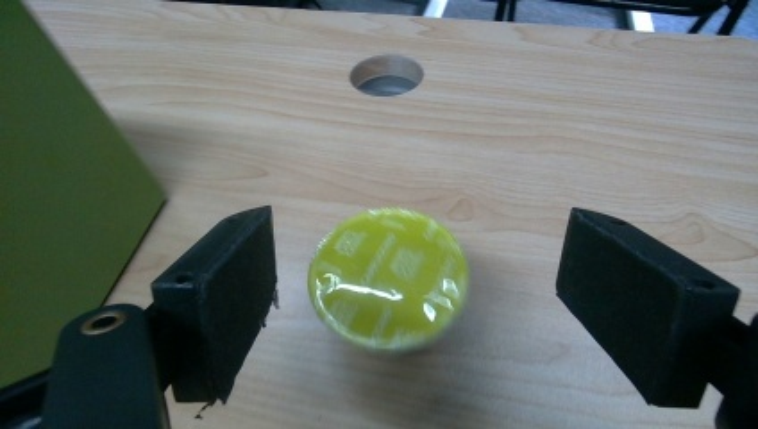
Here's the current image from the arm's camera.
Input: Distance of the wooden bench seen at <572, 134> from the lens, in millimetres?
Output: 217 mm
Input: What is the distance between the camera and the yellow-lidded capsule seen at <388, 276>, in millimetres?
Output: 124 mm
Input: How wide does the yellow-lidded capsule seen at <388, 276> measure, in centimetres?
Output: 4.9 cm
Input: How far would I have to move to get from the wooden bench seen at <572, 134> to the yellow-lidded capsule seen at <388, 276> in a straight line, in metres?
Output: 0.155 m
